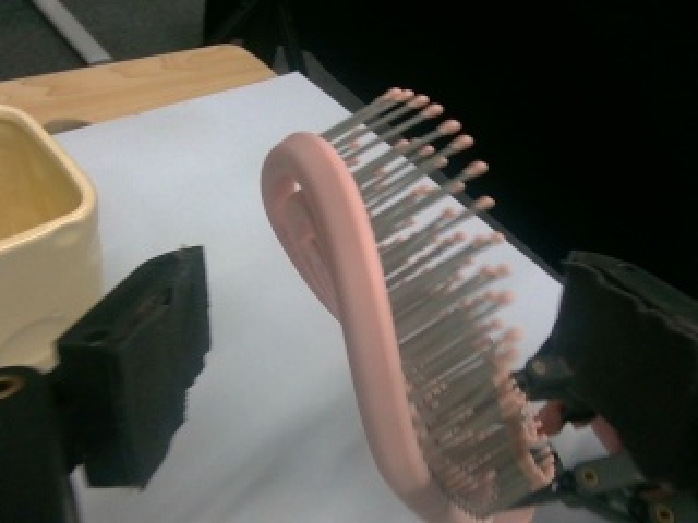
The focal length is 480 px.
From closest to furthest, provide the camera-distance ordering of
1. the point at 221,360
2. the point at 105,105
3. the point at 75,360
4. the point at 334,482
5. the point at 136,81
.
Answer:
the point at 75,360, the point at 334,482, the point at 221,360, the point at 105,105, the point at 136,81

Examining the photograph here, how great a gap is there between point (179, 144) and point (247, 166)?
0.189 feet

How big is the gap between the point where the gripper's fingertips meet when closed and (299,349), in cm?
20.6

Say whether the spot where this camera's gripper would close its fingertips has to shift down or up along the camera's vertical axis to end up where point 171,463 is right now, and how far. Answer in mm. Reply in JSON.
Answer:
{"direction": "down", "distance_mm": 97}

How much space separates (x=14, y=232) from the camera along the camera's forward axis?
0.819 feet

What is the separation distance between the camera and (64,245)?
0.19 metres

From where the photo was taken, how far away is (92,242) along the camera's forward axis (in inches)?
7.99

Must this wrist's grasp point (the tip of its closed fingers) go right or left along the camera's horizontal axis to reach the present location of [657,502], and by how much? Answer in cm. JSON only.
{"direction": "right", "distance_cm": 9.0}

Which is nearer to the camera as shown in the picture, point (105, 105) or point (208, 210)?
point (208, 210)

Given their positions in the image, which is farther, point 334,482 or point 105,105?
point 105,105

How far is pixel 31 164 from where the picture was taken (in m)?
0.22

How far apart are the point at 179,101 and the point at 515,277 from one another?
360mm

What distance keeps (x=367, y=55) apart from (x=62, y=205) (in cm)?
113.0

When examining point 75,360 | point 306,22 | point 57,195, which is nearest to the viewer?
point 75,360

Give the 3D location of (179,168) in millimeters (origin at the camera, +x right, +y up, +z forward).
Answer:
(-135, 74, 374)

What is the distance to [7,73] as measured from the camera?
1.24 metres

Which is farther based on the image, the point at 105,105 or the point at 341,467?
the point at 105,105

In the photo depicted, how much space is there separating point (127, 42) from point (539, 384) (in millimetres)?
1717

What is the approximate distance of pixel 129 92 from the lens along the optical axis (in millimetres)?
440

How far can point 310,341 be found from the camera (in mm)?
317

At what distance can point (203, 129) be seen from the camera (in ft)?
1.35

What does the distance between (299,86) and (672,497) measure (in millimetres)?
468

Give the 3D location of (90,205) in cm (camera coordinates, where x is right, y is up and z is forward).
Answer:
(-10.5, 2.3, 19.0)

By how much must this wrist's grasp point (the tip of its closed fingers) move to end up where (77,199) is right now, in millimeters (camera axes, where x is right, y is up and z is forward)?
(-125, 34, 88)

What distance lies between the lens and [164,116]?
406 millimetres

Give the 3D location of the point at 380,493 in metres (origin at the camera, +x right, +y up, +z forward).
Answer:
(0.018, -0.132, 0.269)

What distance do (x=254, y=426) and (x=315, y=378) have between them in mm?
50
